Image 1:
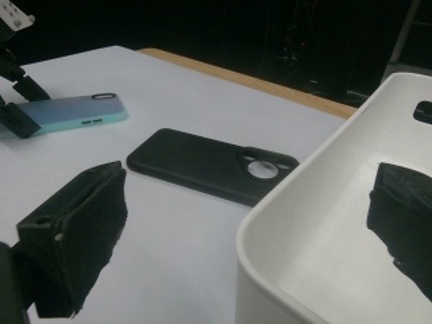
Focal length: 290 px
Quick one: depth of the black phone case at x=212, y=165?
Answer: 11.3 inches
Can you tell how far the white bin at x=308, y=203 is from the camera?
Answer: 7.0 inches
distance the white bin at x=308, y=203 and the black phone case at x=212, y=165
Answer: 4.9 inches
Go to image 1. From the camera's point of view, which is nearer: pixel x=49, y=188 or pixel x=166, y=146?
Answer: pixel x=49, y=188
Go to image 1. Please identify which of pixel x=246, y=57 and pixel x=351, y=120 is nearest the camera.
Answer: pixel x=351, y=120
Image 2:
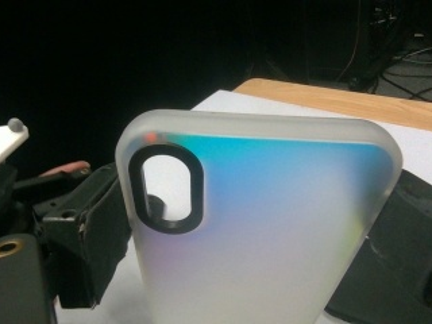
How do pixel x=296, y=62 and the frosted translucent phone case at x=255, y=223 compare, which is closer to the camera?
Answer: the frosted translucent phone case at x=255, y=223
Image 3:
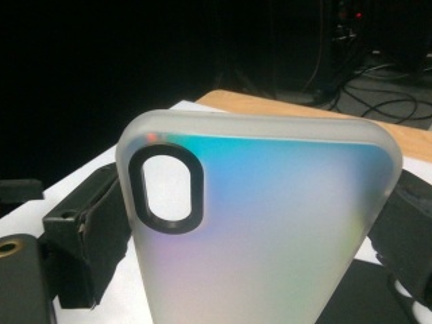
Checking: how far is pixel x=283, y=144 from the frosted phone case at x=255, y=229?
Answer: 1.0 inches
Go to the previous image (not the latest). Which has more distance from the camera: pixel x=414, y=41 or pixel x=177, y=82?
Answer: pixel x=414, y=41
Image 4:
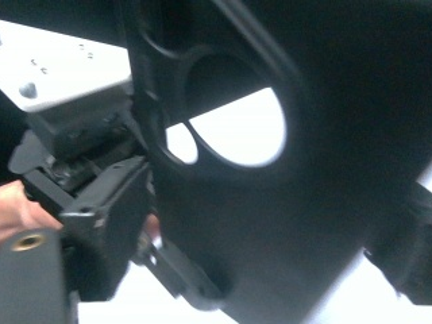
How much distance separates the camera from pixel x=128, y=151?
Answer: 6.9 inches
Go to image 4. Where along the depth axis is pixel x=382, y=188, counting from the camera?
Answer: 2.6 inches
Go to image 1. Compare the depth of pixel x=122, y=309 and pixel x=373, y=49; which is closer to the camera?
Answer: pixel x=122, y=309
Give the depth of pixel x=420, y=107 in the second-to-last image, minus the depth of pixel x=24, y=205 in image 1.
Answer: 47.8 inches
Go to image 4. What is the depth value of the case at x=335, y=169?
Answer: 2.3 inches
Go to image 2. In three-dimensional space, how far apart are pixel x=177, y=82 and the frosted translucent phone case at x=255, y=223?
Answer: 51.9 inches
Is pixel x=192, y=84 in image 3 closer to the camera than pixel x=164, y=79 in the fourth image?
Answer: no
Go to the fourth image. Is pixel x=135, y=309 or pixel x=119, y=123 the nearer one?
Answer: pixel x=119, y=123
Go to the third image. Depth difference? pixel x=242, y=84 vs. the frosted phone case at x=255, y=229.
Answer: 60.2 inches
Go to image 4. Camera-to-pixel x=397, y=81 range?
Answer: 1.8 inches
